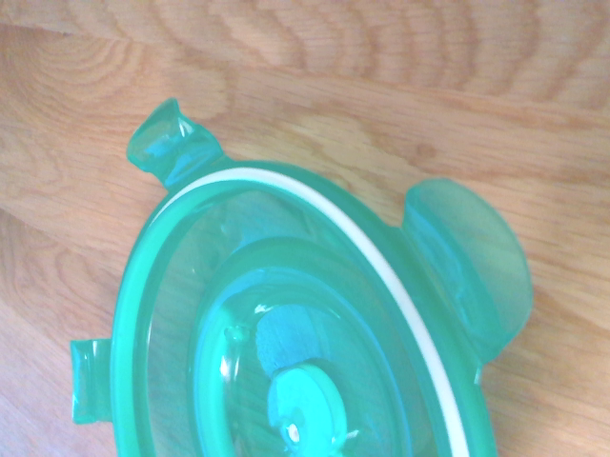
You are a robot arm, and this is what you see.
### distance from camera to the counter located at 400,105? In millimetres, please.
165 mm

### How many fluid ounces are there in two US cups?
Two US cups hold 16 US fluid ounces.

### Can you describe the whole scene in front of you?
I see a translucent teal plastic lid with flaps sticking out around its edge and a pale seal running along its rim. It rests on a light wooden surface with visible grain. The lid has a round raised part near its middle and runs out of the bottom of the view.

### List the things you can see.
A teal plastic lid with clip-like flaps and a wood-grain surface.

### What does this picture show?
It shows part of a see-through green-blue plastic lid with side flaps, lying on a wooden surface.

